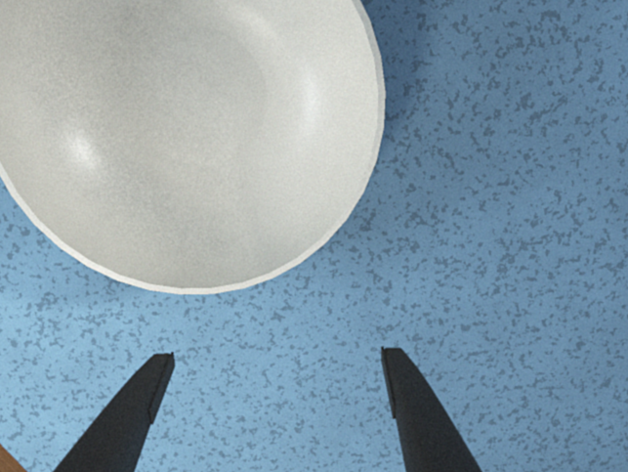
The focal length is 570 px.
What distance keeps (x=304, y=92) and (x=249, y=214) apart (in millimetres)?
68

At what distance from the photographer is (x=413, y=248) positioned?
1.059 feet

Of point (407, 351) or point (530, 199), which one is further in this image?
point (407, 351)

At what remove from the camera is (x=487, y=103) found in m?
0.298

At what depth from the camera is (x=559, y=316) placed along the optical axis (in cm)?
34.3

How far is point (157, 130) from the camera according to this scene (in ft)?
0.946

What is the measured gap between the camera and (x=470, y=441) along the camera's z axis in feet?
1.217

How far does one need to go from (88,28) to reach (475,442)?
0.330 meters

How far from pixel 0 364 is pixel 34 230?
0.090 metres

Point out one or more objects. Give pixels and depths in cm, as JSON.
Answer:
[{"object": "bowl", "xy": [181, 117], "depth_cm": 28.7}]

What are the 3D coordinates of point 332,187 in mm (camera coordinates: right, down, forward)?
(9, -24, 276)

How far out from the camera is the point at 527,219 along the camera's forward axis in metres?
0.321

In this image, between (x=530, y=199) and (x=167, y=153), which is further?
(x=530, y=199)

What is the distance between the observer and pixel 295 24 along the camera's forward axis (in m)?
0.267

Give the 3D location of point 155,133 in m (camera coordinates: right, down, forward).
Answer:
(-0.081, -0.052, 0.289)

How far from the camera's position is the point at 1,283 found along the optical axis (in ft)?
1.035

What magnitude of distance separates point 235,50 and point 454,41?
10.9cm
